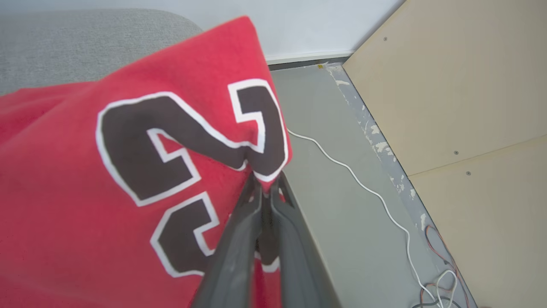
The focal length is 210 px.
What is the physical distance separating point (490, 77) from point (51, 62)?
0.849 meters

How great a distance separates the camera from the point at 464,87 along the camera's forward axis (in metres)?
0.551

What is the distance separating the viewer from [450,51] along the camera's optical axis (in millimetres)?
559

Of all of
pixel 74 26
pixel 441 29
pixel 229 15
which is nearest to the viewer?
pixel 74 26

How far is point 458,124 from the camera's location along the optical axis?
581 millimetres

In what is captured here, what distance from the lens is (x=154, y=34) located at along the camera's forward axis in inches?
11.08

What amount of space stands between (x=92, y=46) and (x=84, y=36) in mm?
19

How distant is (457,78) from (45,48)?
0.844 meters

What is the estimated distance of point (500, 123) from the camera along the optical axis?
505mm

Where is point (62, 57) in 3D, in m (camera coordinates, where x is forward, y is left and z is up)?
(0.215, 0.231, 0.123)

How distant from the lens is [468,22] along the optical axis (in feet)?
1.677

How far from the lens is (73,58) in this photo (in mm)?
220

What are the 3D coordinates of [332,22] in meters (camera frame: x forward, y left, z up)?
(0.613, -0.174, 0.438)

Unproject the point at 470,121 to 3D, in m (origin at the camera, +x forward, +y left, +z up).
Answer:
(0.556, -0.542, 0.132)

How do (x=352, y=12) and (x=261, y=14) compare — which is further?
(x=352, y=12)

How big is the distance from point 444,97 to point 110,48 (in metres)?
0.782

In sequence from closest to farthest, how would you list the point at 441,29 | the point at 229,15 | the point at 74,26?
the point at 74,26, the point at 229,15, the point at 441,29

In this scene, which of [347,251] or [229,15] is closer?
[229,15]

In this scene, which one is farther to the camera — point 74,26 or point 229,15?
point 229,15

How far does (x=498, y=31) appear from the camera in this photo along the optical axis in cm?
46.6

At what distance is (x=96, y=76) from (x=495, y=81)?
2.655 ft

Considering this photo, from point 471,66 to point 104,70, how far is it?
79.4cm

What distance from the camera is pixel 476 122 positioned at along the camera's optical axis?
0.546 m
